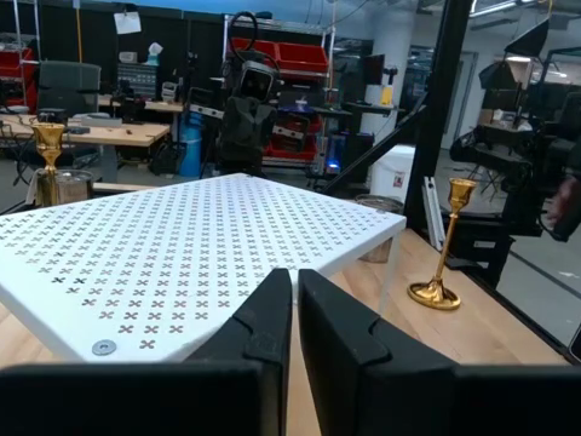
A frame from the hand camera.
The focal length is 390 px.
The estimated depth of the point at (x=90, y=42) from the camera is 3.2 m.
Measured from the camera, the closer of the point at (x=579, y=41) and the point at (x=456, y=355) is the point at (x=456, y=355).
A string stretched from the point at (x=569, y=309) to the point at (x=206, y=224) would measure 2.4 m.
